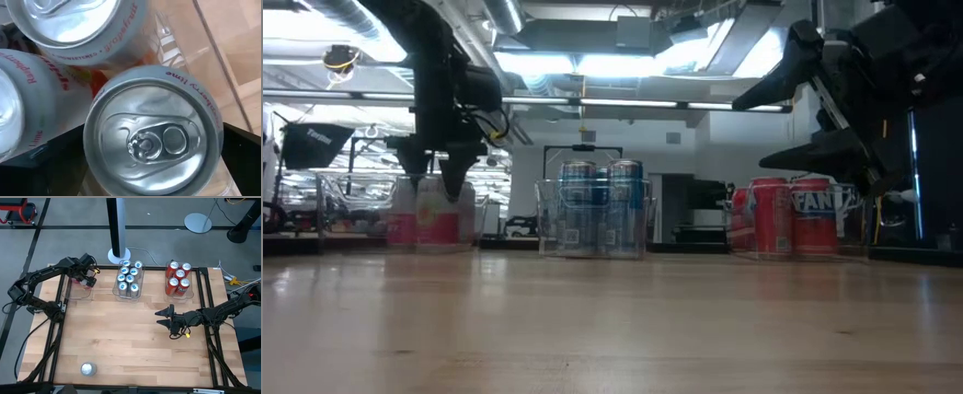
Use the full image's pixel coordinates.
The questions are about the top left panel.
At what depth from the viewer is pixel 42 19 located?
0.09 meters

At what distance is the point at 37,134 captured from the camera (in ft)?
0.32

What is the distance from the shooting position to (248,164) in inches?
2.97

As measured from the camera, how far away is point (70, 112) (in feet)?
0.40

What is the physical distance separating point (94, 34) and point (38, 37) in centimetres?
3.1

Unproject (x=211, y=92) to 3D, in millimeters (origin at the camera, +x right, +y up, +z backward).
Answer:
(84, 5, -180)

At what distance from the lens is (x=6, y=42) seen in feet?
0.66

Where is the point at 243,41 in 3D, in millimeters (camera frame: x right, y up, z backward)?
(111, 55, -169)

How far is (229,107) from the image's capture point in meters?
0.18

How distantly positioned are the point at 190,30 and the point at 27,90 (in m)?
0.16

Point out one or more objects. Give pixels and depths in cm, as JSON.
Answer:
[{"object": "silver-and-pink soda can", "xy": [152, 135], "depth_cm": 7.7}]

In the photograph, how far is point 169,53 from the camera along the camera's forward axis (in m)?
0.18

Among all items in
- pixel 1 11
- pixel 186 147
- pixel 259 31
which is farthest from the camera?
pixel 1 11

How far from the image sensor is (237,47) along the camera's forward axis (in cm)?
17.1

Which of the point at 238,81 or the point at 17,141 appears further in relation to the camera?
the point at 238,81

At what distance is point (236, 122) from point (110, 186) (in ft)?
0.50

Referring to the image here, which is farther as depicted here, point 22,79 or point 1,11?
point 1,11

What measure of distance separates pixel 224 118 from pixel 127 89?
0.14m
